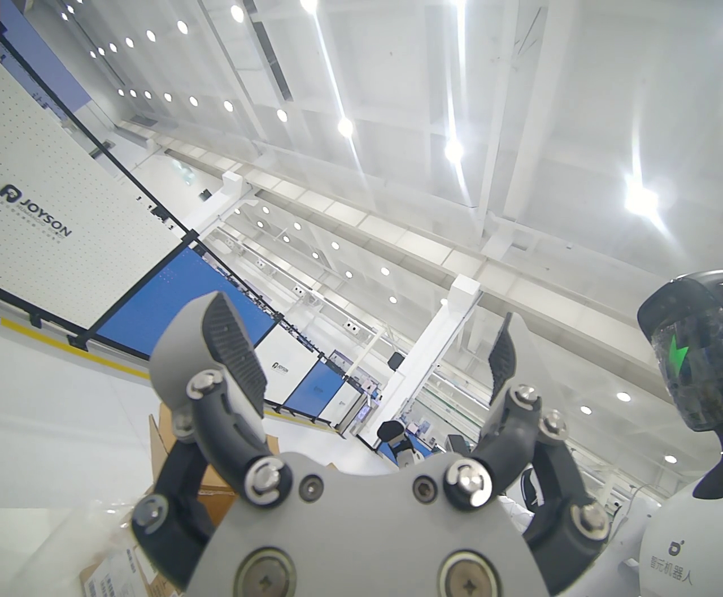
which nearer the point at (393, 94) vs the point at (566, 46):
the point at (566, 46)
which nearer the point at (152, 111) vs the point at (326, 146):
the point at (326, 146)
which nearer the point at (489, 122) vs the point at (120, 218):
the point at (120, 218)
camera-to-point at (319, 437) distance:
4.81 metres
